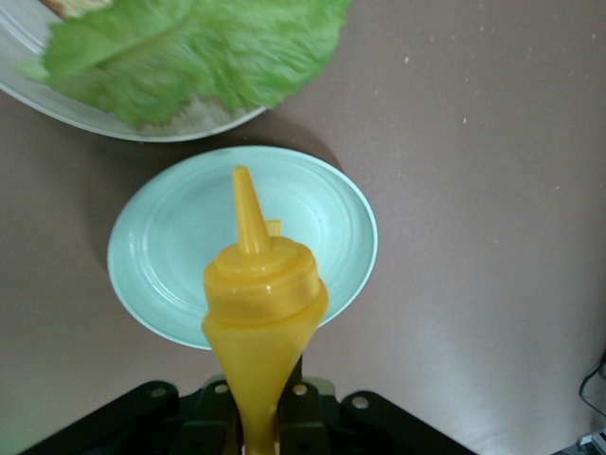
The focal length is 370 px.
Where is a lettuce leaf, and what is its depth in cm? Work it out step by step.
Pixel: (131, 59)
Endpoints: (25, 63), (326, 63)
Apparent span = 326 - 25 = 301 px
Physical span ≈ 14.2 cm
Distance from the camera = focal length * physical span / apparent span = 370 * 14.2 / 301 = 17.5 cm
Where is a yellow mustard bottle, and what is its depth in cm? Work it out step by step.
Pixel: (266, 293)
Endpoints: (207, 299), (314, 330)
Apparent span = sqrt((314 - 207)^2 + (330 - 299)^2) = 111 px
Physical span ≈ 3.5 cm
Distance from the camera = focal length * physical span / apparent span = 370 * 3.5 / 111 = 11.7 cm
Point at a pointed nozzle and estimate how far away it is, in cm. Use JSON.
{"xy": [253, 237], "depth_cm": 11.7}
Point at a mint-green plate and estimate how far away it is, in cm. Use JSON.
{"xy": [171, 229], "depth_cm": 26.7}
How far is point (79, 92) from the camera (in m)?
0.182
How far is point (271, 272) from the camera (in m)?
0.111
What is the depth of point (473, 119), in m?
0.276
